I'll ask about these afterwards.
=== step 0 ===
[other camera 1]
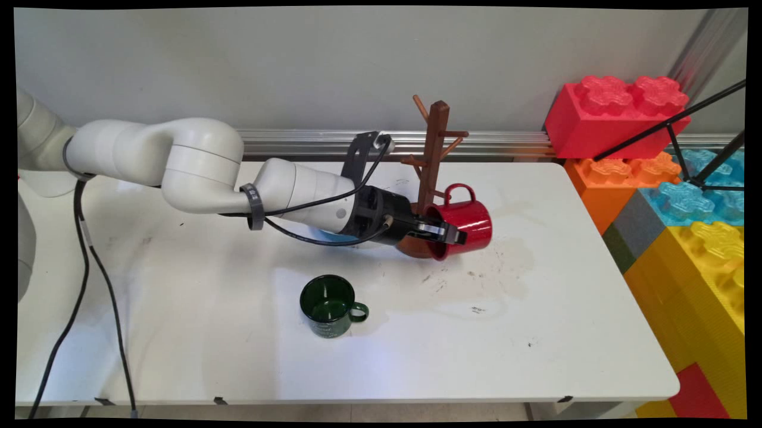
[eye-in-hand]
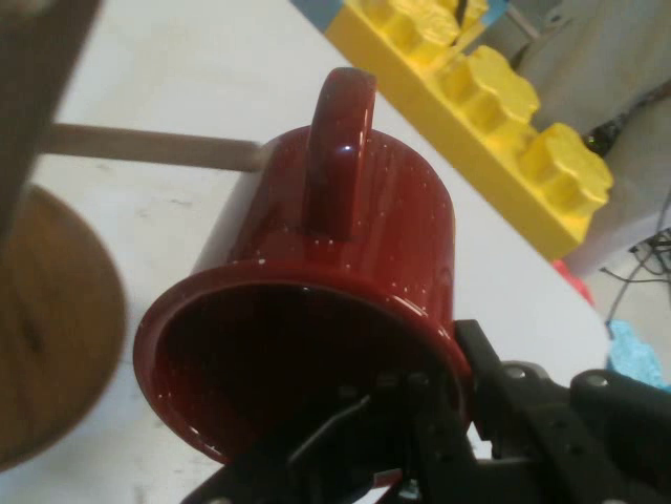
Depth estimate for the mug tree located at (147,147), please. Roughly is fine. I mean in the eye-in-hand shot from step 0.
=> Depth: 0.19 m.
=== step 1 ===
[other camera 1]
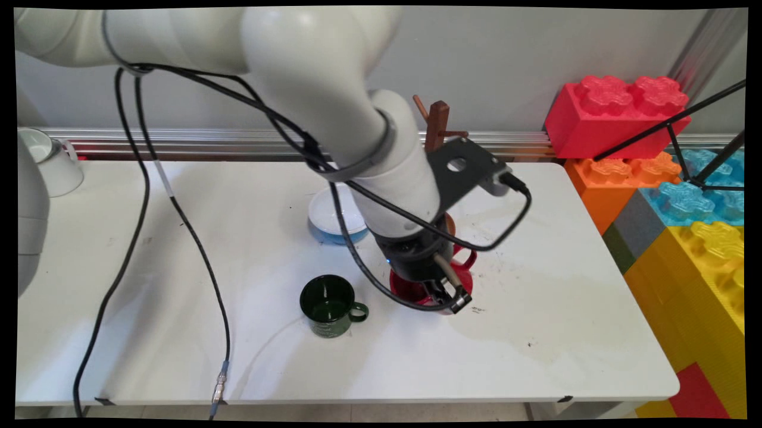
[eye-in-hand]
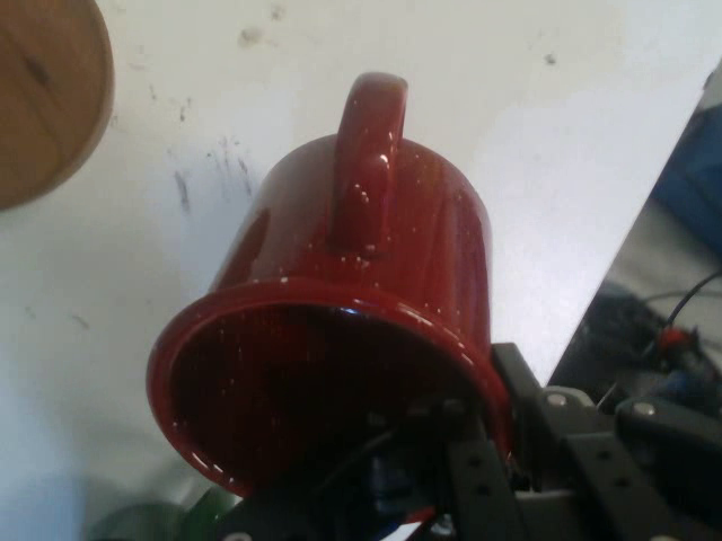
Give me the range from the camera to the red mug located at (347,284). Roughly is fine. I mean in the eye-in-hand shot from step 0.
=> Maybe 0.14 m.
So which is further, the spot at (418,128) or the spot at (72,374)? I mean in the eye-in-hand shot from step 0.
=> It would be the spot at (418,128).
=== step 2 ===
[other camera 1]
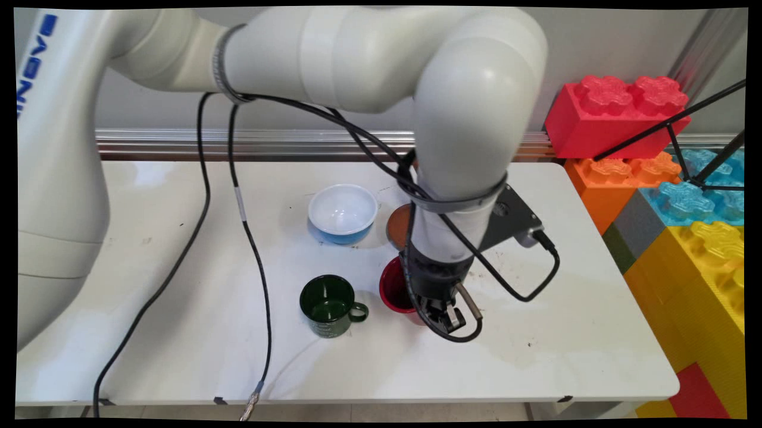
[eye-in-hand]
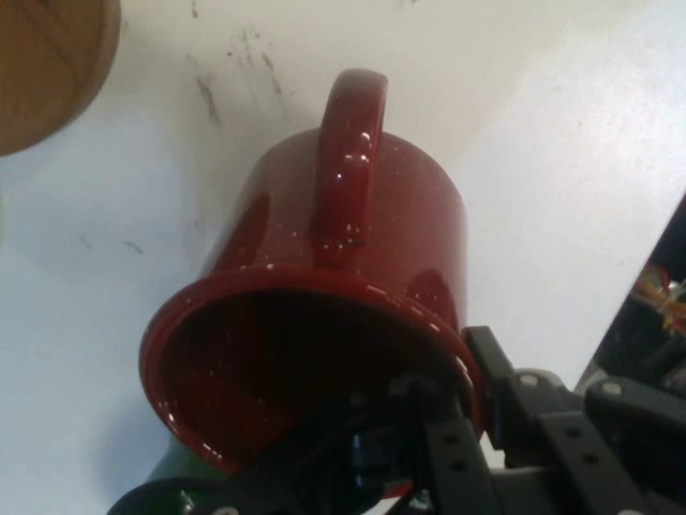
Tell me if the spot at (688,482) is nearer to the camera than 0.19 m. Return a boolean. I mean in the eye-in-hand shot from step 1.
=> true
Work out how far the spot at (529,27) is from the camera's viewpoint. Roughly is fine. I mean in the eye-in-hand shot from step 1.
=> The depth is 0.39 m.
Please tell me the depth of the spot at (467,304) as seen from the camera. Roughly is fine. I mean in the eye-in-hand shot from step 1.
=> The depth is 0.16 m.
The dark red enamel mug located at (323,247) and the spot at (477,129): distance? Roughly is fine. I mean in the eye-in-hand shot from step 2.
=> Looks like 0.19 m.
